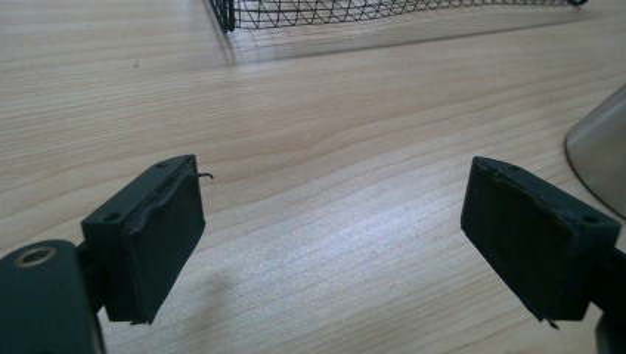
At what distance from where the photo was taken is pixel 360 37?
0.237 metres

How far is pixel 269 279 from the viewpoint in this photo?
12.9 cm

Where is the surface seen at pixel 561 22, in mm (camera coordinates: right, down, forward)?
(238, -146, 301)

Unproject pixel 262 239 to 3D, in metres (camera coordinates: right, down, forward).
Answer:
(-0.021, 0.027, 0.138)

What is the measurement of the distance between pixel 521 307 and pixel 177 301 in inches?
5.60

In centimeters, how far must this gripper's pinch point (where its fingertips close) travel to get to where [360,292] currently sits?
4.6

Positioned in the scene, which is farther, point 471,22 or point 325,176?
point 471,22

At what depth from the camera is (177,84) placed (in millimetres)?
183

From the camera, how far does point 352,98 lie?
198 millimetres

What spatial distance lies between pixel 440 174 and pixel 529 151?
0.068 metres

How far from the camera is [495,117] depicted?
0.207m

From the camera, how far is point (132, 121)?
164 millimetres

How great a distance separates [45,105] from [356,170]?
0.536ft

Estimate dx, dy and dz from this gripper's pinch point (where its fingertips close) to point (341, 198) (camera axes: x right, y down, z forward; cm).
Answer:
(0.4, 0.4, 4.3)

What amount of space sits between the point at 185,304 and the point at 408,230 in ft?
0.330

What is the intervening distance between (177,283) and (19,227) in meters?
0.068

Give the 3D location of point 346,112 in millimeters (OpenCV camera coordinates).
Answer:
(21, -38, 189)

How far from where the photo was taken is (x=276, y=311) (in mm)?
123

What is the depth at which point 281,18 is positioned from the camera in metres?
0.236

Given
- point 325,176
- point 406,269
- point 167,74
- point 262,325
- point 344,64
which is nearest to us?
point 262,325

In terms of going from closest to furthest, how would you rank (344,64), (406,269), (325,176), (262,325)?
(262,325)
(406,269)
(325,176)
(344,64)

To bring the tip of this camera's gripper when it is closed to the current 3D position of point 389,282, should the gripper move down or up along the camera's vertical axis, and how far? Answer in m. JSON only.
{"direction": "down", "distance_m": 0.038}

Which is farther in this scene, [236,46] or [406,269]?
[236,46]

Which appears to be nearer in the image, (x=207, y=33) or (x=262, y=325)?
(x=262, y=325)

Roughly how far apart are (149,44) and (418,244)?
0.644 ft

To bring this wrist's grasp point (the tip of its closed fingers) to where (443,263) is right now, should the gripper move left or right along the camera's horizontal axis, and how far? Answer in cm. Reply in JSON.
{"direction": "right", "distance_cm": 4.9}

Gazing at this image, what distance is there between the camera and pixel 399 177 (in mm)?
167
